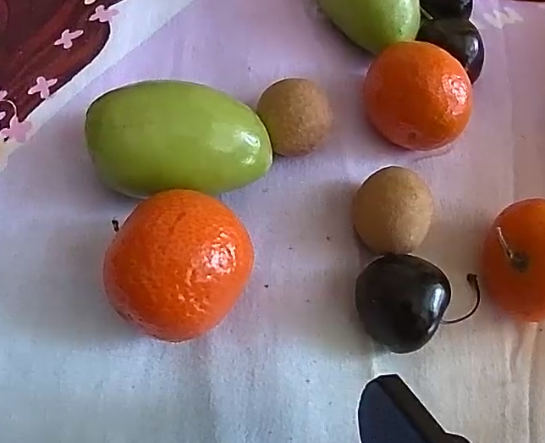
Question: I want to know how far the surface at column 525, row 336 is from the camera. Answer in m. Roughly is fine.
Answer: 0.16 m

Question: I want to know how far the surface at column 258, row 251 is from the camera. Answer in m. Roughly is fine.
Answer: 0.16 m

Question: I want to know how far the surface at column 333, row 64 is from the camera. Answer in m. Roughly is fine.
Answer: 0.19 m

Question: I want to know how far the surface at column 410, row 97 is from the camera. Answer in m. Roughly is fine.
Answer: 0.16 m

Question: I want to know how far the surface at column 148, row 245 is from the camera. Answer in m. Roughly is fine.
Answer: 0.12 m

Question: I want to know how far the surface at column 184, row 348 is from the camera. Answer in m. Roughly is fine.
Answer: 0.14 m

